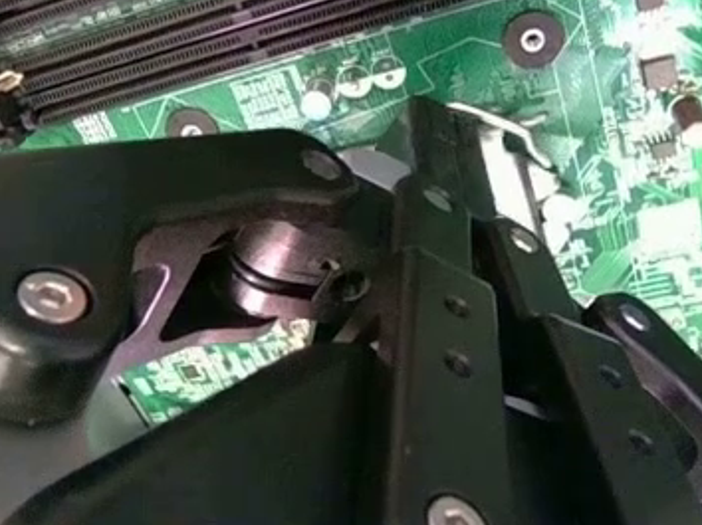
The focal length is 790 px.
Estimate, in the real 3D scene, the distance from the surface at (595, 524) to the surface at (480, 432). (Unit: m)
Approx. 0.015 metres

Estimate, in the real 3D scene, the distance from the surface at (653, 238) to the surface at (22, 254). (Unit: m)
Approx. 0.142 metres

Estimate, in the real 3D scene, the distance from the surface at (351, 424) to the surface at (100, 212). (Unit: m)
Approx. 0.035 metres

am i right that the surface at (344, 195) is further from camera than the surface at (480, 432)
Yep

Check whether the distance from the camera to the surface at (653, 238) exceeds 0.4 metres.
Nope

Give me the range from the camera to the surface at (100, 212). (Unit: m)
Approx. 0.085 metres

How far back from the lens is the surface at (595, 524)? (Unit: m)
Approx. 0.078 metres

Let me know the depth of the surface at (351, 424). (Unit: m)
Approx. 0.080 metres

